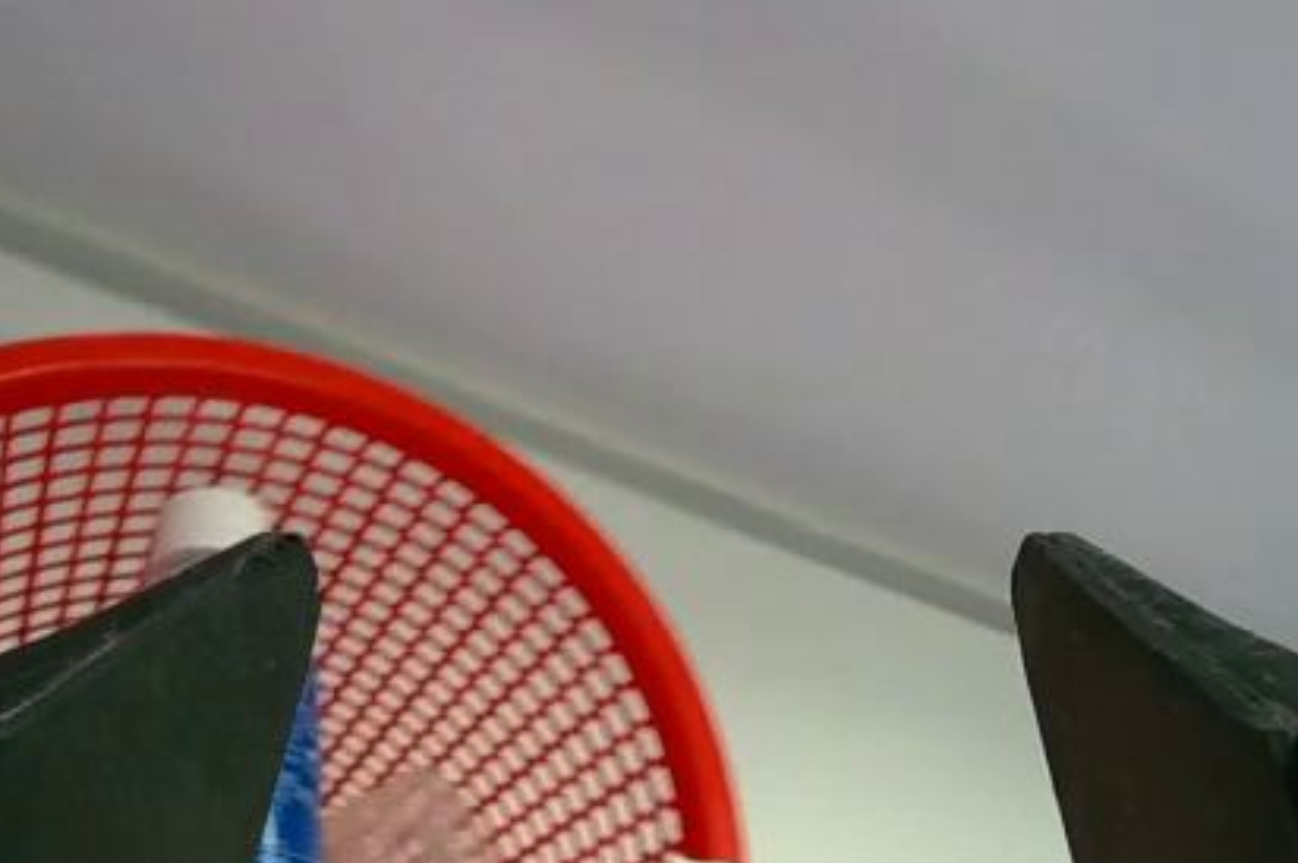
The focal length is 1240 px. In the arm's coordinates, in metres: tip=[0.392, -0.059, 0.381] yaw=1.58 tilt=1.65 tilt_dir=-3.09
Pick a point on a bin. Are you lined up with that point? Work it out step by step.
Bin: at (581, 537)
Spot straight below the gripper: below the image
Offset right in the image ≈ 0.052 m
Offset up in the image ≈ 0.131 m
Image right, in the arm's axes = (cos(yaw), sin(yaw)) = (cos(1.58), sin(1.58)) = (-0.009, 1.000)
Image up, in the arm's axes = (-sin(yaw), cos(yaw)) = (-1.000, -0.009)
Move = offset right * image right + offset up * image up = 0.052 * (-0.009, 1.000) + 0.131 * (-1.000, -0.009) = (-0.131, 0.051) m
Target = tip + move = (0.392, -0.059) + (-0.131, 0.051) = (0.261, -0.008) m
Distance to move = sqrt((-0.131)^2 + 0.051^2) = 0.141 m
Lined up (within 0.02 m)? 0.141 >= 0.02, so no
